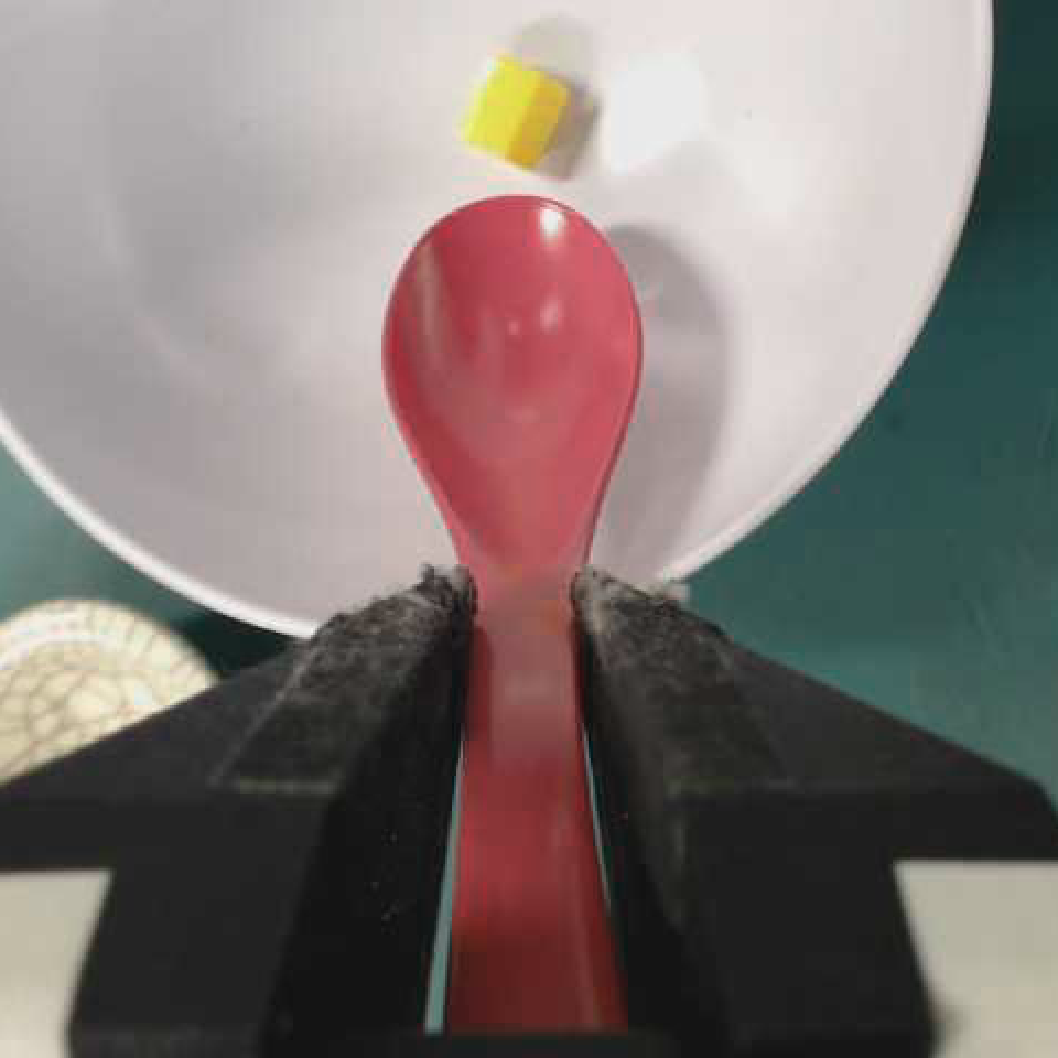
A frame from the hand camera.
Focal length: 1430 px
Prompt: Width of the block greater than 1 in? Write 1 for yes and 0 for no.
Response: 0

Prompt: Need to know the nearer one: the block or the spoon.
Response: spoon

